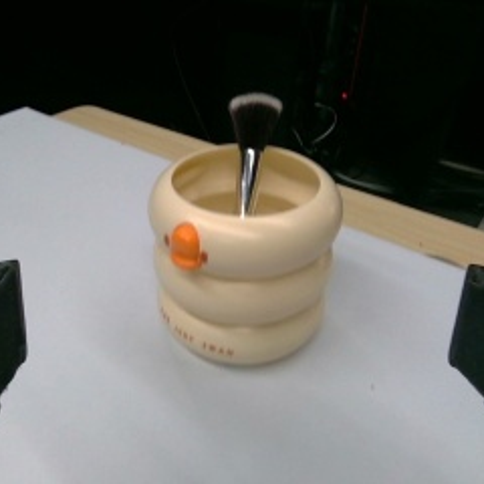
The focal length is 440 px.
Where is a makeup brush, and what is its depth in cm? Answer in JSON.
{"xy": [251, 150], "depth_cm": 24.9}
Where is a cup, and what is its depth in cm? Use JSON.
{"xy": [245, 265], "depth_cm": 20.5}
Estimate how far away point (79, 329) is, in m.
0.28
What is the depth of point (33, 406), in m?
0.24
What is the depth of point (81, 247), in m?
0.35
